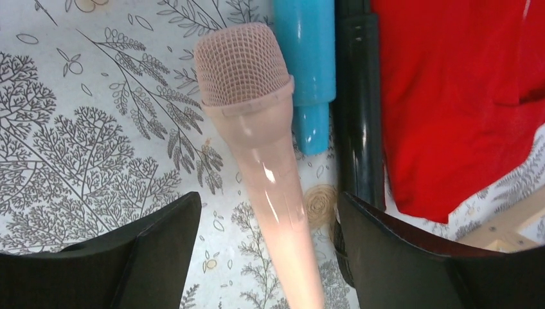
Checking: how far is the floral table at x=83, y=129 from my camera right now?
Its depth is about 142 millimeters.
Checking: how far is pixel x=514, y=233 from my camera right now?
Its depth is about 311 millimeters.
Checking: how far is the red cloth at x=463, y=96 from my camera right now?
Its depth is about 199 millimeters.
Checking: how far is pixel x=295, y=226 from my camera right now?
Its depth is about 175 millimeters.
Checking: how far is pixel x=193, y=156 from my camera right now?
Its depth is about 169 millimeters.
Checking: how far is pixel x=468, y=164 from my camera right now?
Its depth is about 219 millimeters.
